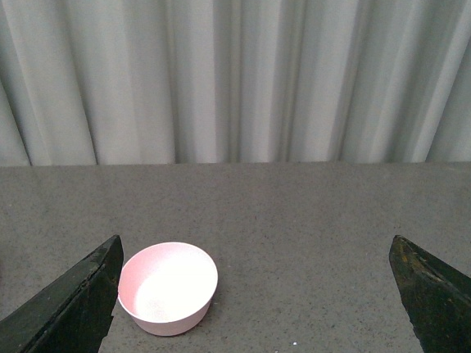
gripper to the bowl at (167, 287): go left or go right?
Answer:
left
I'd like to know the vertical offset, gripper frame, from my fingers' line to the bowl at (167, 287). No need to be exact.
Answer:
down: 29 cm
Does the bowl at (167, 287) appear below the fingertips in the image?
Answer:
yes
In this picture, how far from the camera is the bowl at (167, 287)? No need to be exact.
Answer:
roughly 44 cm
